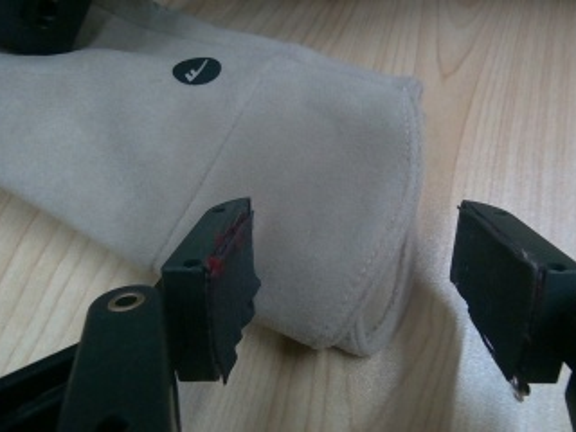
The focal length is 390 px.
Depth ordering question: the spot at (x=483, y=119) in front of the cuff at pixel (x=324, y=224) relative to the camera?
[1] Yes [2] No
2
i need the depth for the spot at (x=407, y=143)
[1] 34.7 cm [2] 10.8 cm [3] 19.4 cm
2
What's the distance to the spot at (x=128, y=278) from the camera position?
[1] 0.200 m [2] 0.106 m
2
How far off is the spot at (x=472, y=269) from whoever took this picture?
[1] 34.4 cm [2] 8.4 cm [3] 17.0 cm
2
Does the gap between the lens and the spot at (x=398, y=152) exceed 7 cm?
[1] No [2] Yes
2
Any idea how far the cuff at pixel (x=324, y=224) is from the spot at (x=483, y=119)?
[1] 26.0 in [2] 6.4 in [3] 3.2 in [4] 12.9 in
3
